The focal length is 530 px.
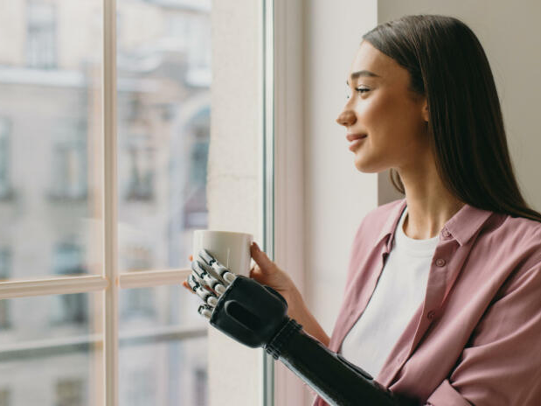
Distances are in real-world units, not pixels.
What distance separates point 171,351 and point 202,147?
0.41 m

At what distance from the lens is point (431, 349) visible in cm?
71

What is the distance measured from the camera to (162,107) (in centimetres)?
102

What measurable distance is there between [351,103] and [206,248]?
31 cm

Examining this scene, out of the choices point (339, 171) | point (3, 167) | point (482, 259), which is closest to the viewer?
point (482, 259)

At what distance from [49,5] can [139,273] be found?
493 mm

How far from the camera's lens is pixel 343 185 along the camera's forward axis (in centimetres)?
105

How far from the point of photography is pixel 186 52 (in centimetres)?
104

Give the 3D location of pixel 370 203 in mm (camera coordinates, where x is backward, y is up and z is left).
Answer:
(-1001, -1, -188)

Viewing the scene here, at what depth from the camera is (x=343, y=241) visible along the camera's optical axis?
106 cm

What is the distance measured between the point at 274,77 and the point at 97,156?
15.5 inches

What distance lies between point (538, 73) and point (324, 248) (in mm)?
659

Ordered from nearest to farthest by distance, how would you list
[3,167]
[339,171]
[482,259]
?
1. [482,259]
2. [3,167]
3. [339,171]

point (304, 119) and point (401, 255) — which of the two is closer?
point (401, 255)

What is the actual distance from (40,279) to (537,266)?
2.50 feet

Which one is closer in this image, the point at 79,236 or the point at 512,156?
the point at 79,236

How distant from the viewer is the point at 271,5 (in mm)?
1103

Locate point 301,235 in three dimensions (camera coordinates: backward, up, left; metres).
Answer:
(-1.14, -0.07, -0.07)

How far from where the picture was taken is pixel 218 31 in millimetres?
1084

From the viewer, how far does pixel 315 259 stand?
1125mm

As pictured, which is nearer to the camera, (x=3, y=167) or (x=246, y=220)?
(x=3, y=167)

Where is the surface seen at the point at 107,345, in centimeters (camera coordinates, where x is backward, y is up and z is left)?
(-95, -26, 29)

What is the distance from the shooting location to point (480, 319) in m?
0.69
